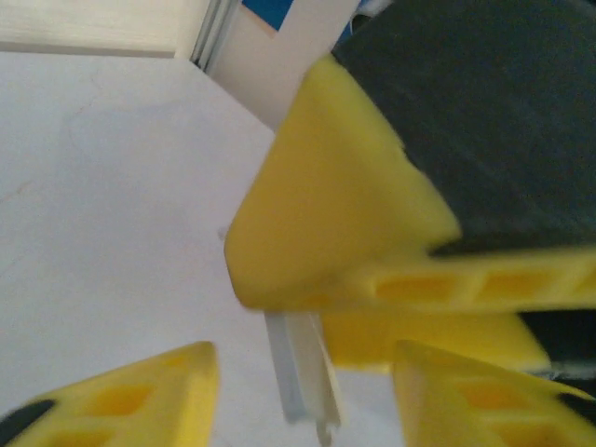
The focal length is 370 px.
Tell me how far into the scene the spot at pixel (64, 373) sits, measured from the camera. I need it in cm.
About 24.7 cm.

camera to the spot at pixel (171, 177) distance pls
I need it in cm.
About 44.3 cm.

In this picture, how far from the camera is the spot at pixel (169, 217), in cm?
About 39.6 cm.

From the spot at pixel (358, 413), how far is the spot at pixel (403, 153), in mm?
About 360 mm.

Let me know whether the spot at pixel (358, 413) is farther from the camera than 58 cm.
No.

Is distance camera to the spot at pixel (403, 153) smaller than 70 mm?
Yes.

